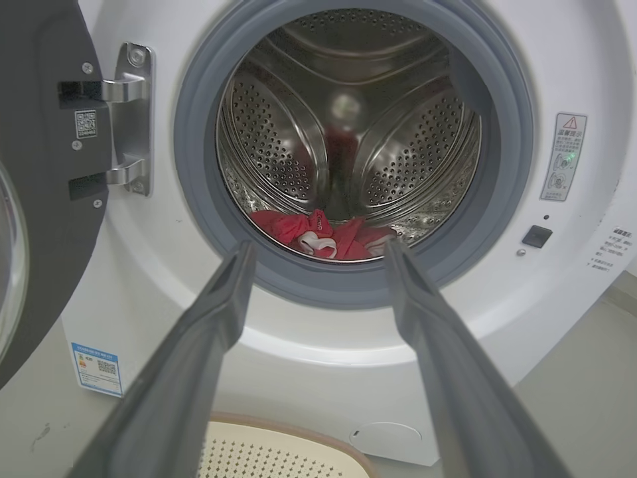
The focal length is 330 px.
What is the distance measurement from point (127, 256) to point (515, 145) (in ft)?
1.343

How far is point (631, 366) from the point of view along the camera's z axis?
39.16 inches

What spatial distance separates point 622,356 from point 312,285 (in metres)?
1.230

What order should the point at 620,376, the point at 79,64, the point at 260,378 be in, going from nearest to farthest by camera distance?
the point at 79,64 < the point at 260,378 < the point at 620,376

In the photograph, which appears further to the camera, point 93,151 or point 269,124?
point 269,124

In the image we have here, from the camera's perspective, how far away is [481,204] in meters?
0.333

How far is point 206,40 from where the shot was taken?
0.874 feet

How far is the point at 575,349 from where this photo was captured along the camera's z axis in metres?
0.995

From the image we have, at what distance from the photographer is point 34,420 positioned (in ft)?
1.620

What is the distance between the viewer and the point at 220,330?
0.272ft

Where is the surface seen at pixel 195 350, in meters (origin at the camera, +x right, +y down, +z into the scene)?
(-0.027, 0.025, 0.073)

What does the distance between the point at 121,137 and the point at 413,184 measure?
574mm

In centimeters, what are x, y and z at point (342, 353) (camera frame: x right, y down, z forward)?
(3.2, 15.2, 43.9)

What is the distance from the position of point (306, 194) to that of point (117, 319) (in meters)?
0.449

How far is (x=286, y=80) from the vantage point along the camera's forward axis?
2.045ft

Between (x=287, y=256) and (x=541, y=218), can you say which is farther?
(x=287, y=256)

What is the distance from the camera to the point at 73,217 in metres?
0.272

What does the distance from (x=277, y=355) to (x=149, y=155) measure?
28.3cm

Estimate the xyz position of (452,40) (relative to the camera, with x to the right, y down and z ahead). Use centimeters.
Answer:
(10.4, -15.4, 24.5)

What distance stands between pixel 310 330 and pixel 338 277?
0.255ft

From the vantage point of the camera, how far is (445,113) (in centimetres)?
63.8

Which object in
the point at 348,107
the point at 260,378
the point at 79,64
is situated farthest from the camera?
the point at 348,107

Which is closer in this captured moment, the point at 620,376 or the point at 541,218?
the point at 541,218
